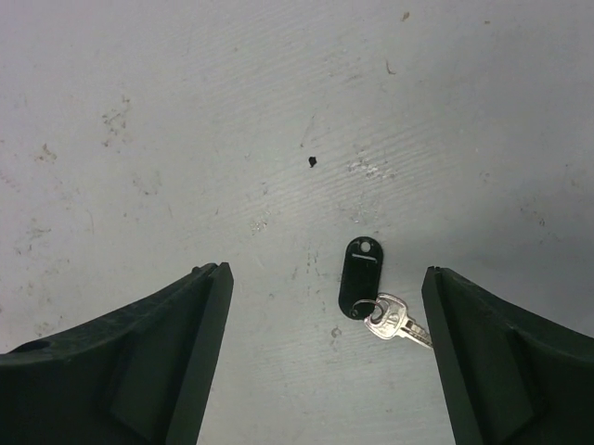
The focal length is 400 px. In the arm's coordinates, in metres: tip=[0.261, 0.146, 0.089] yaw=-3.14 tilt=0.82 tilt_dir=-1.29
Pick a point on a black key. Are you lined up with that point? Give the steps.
Black key: pixel (361, 276)
Going straight down, the gripper lands at: (371, 240)
Offset right in the picture ≈ -0.005 m
Offset up in the picture ≈ -0.021 m
Picture right, in the arm's axes = (cos(yaw), sin(yaw)) = (cos(-3.14), sin(-3.14)) = (-1.000, -0.002)
Picture up, in the arm's axes = (-sin(yaw), cos(yaw)) = (0.002, -1.000)
Move = offset right * picture right + offset up * picture up = -0.005 * (-1.000, -0.002) + (-0.021) * (0.002, -1.000) = (0.005, 0.021) m
Target = tip + move = (0.261, 0.146) + (0.005, 0.021) = (0.266, 0.167) m
Distance to move = sqrt(0.005^2 + 0.021^2) = 0.022 m
Lined up (within 0.02 m)? 0.022 >= 0.02, so no
